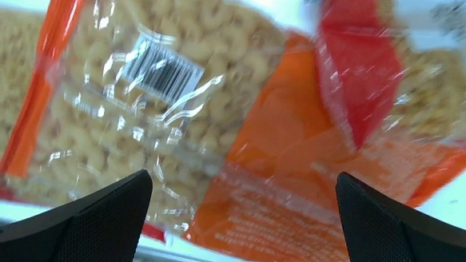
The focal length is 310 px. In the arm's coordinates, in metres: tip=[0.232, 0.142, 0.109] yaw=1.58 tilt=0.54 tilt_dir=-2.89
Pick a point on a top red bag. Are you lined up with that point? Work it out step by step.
Top red bag: at (414, 40)
Going straight down, the gripper lands at: (254, 148)
Gap right in the image ≈ 0.078 m
Gap up in the image ≈ 0.062 m
Image right, in the arm's axes = (cos(yaw), sin(yaw)) = (cos(1.58), sin(1.58)) = (-0.009, 1.000)
Image up, in the arm's axes = (-sin(yaw), cos(yaw)) = (-1.000, -0.009)
Move = gap right × image right + gap up × image up = 0.078 × (-0.009, 1.000) + 0.062 × (-1.000, -0.009) = (-0.063, 0.077) m
Goal = tip + move = (0.232, 0.142) + (-0.063, 0.077) = (0.169, 0.219) m
Length of the move = √((-0.063)² + 0.077²) = 0.099 m
Lined up (within 0.02 m)? 0.099 ≥ 0.02, so no
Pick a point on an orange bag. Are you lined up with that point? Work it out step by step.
Orange bag: at (267, 212)
Going straight down, the gripper lands at: (254, 148)
Gap right in the image ≈ 0.007 m
Gap up in the image ≈ -0.050 m
Image right, in the arm's axes = (cos(yaw), sin(yaw)) = (cos(1.58), sin(1.58)) = (-0.009, 1.000)
Image up, in the arm's axes = (-sin(yaw), cos(yaw)) = (-1.000, -0.009)
Move = gap right × image right + gap up × image up = 0.007 × (-0.009, 1.000) + (-0.050) × (-1.000, -0.009) = (0.050, 0.007) m
Goal = tip + move = (0.232, 0.142) + (0.050, 0.007) = (0.282, 0.149) m
Length of the move = √(0.050² + 0.007²) = 0.050 m
Lined up (within 0.02 m)? 0.050 ≥ 0.02, so no
